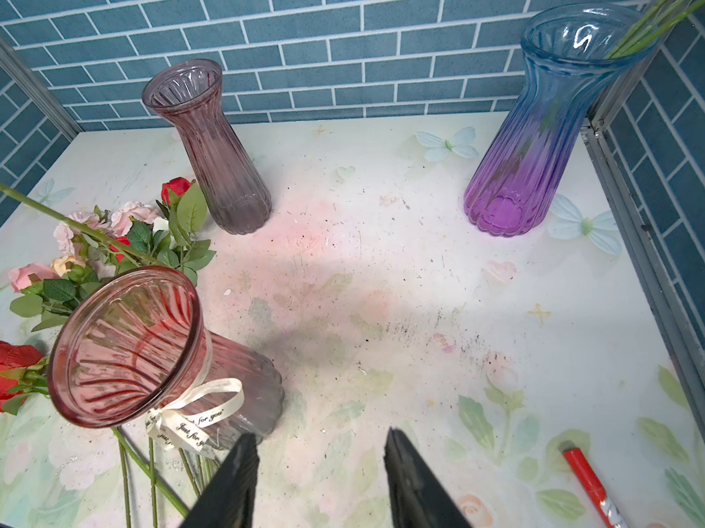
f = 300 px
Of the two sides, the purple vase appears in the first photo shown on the right.
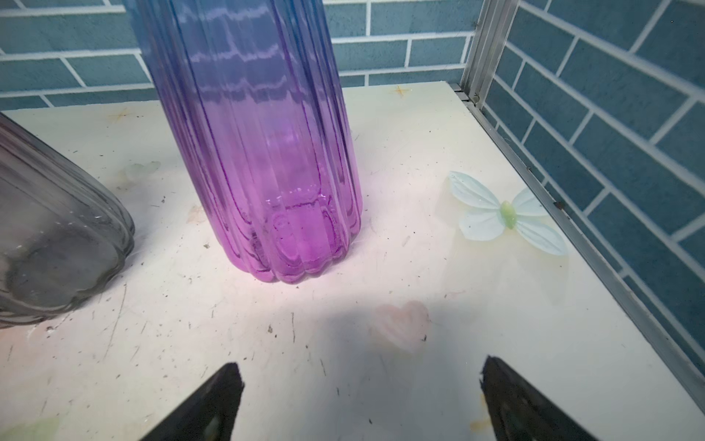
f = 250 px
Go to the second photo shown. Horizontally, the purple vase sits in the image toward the left.
